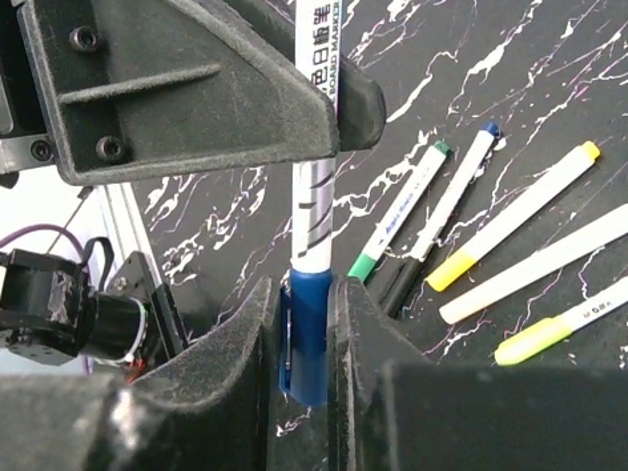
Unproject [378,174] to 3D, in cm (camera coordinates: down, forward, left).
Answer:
(-4.5, 39.0, -4.9)

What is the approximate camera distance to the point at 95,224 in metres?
0.715

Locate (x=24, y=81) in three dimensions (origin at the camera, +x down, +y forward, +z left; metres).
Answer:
(-0.043, 0.149, 0.081)

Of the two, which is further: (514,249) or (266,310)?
(514,249)

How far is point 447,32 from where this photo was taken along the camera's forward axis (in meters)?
0.388

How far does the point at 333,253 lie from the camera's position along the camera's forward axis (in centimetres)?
39.7

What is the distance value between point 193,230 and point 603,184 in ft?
1.264

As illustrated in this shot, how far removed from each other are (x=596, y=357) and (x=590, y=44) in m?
0.186

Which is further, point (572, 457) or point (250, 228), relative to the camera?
point (250, 228)

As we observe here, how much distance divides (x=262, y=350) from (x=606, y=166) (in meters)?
0.257

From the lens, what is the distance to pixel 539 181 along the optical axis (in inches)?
11.48

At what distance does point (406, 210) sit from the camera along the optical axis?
0.355 metres

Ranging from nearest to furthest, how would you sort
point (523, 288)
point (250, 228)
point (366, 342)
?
point (366, 342)
point (523, 288)
point (250, 228)

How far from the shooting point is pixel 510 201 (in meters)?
0.310

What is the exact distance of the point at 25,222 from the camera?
753 mm

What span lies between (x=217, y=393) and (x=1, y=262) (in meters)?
0.435

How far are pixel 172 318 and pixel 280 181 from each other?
6.62 inches

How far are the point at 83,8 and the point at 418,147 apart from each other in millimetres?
269

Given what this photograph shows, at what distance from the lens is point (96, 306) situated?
0.488m

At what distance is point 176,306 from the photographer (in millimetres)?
517

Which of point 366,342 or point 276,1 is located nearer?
point 366,342

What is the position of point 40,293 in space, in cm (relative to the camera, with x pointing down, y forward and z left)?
(4.8, 44.1, 22.5)

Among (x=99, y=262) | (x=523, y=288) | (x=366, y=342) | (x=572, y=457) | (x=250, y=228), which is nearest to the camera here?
(x=572, y=457)
